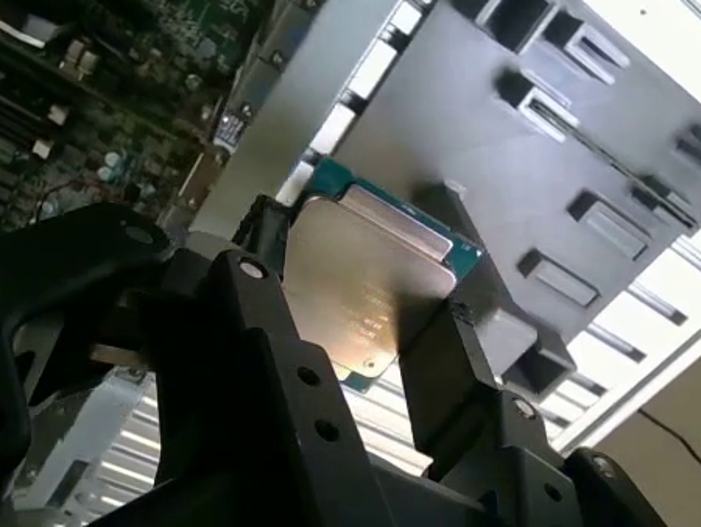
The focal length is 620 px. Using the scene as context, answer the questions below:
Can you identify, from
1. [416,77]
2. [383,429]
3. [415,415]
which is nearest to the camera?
[415,415]

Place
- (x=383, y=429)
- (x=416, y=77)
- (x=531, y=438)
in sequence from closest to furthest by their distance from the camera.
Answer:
(x=531, y=438)
(x=416, y=77)
(x=383, y=429)

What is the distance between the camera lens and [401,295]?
14.5 cm

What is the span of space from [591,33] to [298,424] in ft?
0.99

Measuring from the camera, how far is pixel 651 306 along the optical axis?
0.44 meters

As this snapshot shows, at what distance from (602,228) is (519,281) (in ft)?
0.20

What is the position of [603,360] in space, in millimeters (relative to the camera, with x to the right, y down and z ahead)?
(189, 73, 460)

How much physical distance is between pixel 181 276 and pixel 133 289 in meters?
0.01

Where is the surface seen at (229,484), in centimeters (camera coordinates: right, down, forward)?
(-1.5, 2.7, 7.4)

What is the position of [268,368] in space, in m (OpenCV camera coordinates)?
(-0.011, 0.014, 0.083)

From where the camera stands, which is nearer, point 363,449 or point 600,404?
point 363,449

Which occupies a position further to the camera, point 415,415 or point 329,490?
point 415,415

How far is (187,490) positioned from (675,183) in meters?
0.39

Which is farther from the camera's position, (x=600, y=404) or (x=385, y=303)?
(x=600, y=404)

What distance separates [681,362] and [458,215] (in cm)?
25.3

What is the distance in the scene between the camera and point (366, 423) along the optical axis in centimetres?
47.2

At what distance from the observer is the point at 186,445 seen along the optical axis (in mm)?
90

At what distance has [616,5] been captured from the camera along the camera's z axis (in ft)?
1.11

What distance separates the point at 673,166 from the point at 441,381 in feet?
1.01

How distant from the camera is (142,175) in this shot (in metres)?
0.34

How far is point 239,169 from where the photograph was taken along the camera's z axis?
0.18 meters

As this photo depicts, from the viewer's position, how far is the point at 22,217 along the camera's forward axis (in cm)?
34.1

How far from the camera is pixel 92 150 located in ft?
1.07
